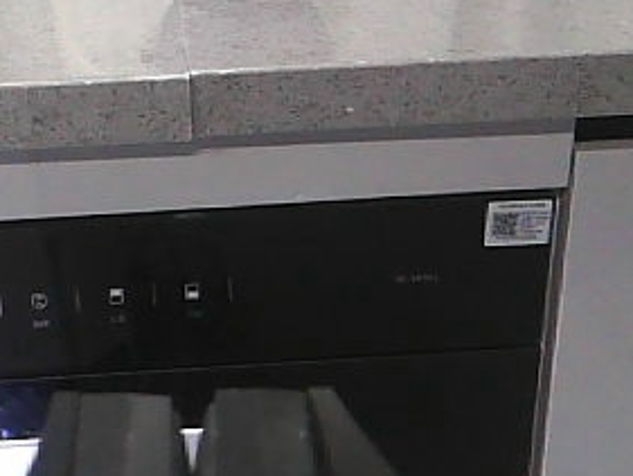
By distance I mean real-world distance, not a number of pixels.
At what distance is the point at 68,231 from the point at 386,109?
0.663 feet

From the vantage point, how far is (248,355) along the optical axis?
72.2 centimetres

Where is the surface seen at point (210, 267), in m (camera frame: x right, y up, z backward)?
(-0.064, -0.018, -0.692)

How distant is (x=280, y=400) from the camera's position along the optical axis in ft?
0.369

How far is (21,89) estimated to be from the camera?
607mm

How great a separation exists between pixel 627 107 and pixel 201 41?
0.827 ft

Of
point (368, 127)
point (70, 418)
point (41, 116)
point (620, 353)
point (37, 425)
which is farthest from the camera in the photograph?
point (620, 353)

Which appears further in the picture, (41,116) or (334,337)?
(334,337)

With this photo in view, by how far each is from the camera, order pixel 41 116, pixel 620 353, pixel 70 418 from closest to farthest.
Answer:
pixel 70 418 → pixel 41 116 → pixel 620 353

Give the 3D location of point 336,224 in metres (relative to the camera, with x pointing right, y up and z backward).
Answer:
(0.013, 0.008, -0.693)

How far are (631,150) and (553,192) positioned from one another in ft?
0.170

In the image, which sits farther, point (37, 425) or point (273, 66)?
point (37, 425)

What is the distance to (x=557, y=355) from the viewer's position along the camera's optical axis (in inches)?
29.86

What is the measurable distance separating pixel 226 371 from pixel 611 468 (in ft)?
0.906

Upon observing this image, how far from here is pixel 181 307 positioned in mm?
701

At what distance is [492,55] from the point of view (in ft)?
2.146

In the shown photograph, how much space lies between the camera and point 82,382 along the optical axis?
0.710m

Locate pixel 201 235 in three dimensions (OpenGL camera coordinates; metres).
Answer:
(-0.069, 0.001, -0.682)

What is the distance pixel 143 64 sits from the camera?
0.639 metres

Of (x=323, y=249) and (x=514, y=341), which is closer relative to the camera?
(x=323, y=249)

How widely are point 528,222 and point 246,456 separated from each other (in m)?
0.629

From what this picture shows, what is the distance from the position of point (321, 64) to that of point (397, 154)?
76 millimetres

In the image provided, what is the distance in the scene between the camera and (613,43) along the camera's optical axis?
26.50 inches
